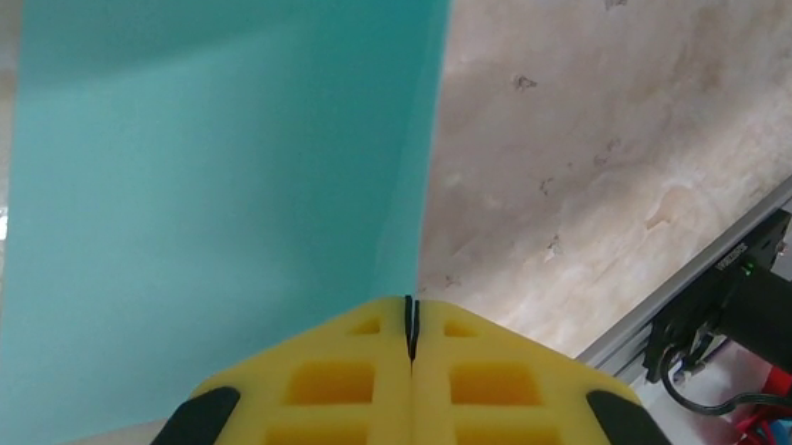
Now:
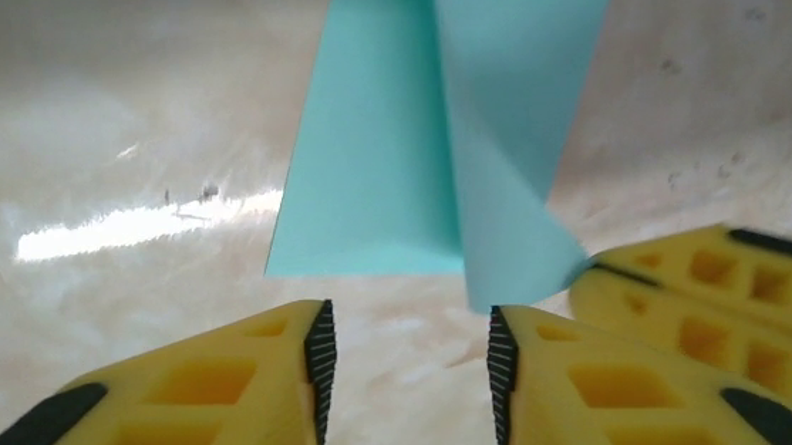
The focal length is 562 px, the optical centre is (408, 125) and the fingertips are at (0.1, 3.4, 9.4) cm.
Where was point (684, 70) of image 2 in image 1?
[543, 81]
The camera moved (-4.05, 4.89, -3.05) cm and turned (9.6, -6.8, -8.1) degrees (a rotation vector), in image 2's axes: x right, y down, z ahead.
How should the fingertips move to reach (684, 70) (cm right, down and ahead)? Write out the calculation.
Match in image 1: (543, 81)
Lens distortion: small
Corrected for the turn = (543, 81) rotated by (-9.6, 6.8, 8.1) degrees = (615, 200)
Shift in y = 200 - 70 = 130 px
Pixels from centre = 200 - 125 = 75 px
Depth = (focal length * move down - pixels from centre * move ahead) / shift = (562 * 4.89 - 75 * (-3.05)) / 130 = (2748.18 - (-228.75)) / 130 = 2976.93 / 130 = 22.9 cm
Right of the camera ≈ 11.4 cm
Down from the camera ≈ -2.3 cm
From the fingertips = (right, down, depth) - fingertips = (11.4, -2.3, 22.9) - (0.1, 3.4, 9.4) = (11.3, -5.7, 13.5) cm
Between the fingers? no
